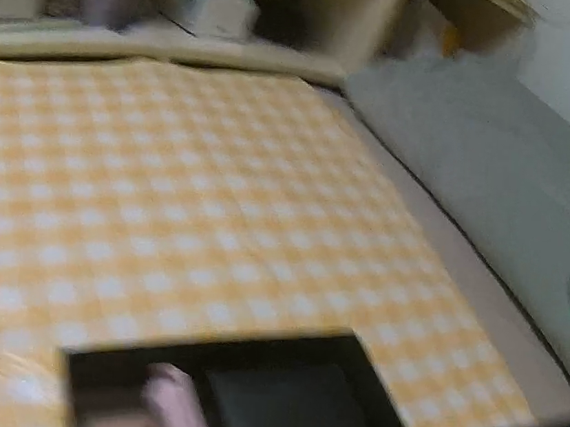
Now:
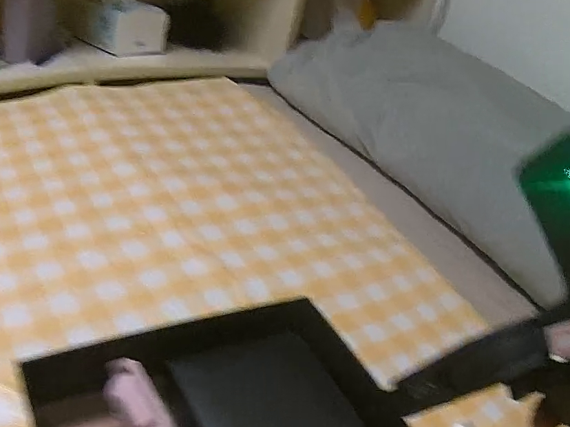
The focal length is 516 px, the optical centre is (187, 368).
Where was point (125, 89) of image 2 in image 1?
[200, 72]
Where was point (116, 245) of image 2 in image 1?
[170, 236]
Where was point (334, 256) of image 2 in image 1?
[381, 286]
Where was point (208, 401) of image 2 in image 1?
[243, 420]
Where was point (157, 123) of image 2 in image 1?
[227, 114]
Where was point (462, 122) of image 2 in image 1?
[528, 173]
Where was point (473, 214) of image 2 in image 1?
[521, 267]
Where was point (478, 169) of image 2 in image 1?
[534, 224]
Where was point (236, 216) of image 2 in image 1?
[292, 227]
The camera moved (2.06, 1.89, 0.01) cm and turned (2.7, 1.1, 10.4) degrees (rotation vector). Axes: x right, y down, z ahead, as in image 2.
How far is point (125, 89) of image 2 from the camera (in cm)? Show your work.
Match in image 1: (200, 72)
Lens distortion: too large to triangulate
Depth by eye ≈ 62.9 cm
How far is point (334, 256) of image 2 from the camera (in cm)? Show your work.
Match in image 1: (381, 286)
Lens distortion: too large to triangulate
Depth by eye ≈ 47.8 cm
